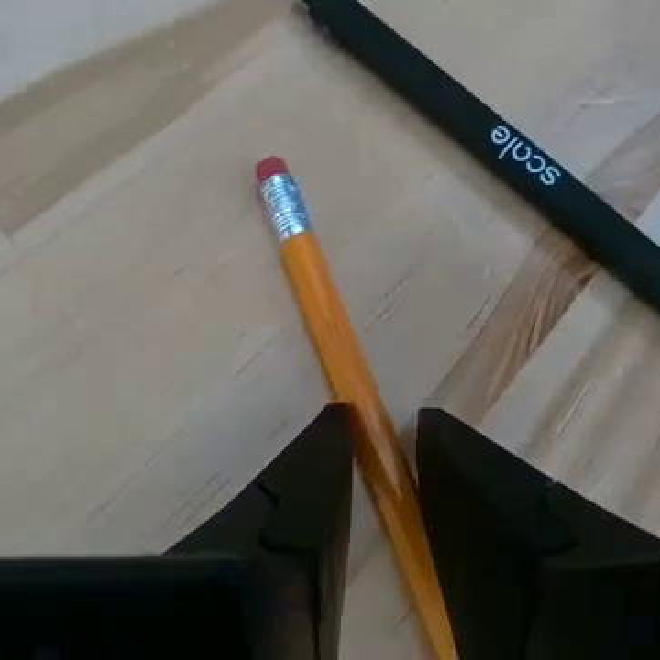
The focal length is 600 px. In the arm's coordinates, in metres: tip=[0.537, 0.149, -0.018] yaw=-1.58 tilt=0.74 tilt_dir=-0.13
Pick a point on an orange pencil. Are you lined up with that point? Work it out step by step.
Orange pencil: pixel (318, 303)
Spot straight below the gripper: (388, 432)
Gap right in the picture ≈ -0.014 m
Gap up in the picture ≈ 0.016 m
Picture right, in the arm's axes = (cos(yaw), sin(yaw)) = (cos(-1.58), sin(-1.58)) = (-0.009, -1.000)
Picture up, in the arm's axes = (-sin(yaw), cos(yaw)) = (1.000, -0.009)
Move = gap right * picture right + gap up * picture up = -0.014 * (-0.009, -1.000) + 0.016 * (1.000, -0.009) = (0.016, 0.014) m
Target = tip + move = (0.537, 0.149) + (0.016, 0.014) = (0.553, 0.163) m
Length of the move = sqrt(0.016^2 + 0.014^2) = 0.021 m
Lined up (within 0.02 m)? 0.021 >= 0.02, so no
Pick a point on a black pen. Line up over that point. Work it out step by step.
Black pen: pixel (541, 175)
Spot straight below the gripper: (388, 432)
Gap right in the picture ≈ 0.025 m
Gap up in the picture ≈ 0.041 m
Picture right, in the arm's axes = (cos(yaw), sin(yaw)) = (cos(-1.58), sin(-1.58)) = (-0.009, -1.000)
Picture up, in the arm's axes = (-sin(yaw), cos(yaw)) = (1.000, -0.009)
Move = gap right * picture right + gap up * picture up = 0.025 * (-0.009, -1.000) + 0.041 * (1.000, -0.009) = (0.041, -0.025) m
Target = tip + move = (0.537, 0.149) + (0.041, -0.025) = (0.578, 0.124) m
Length of the move = sqrt(0.041^2 + (-0.025)^2) = 0.048 m
Lined up already (within 0.02 m)? 0.048 >= 0.02, so no
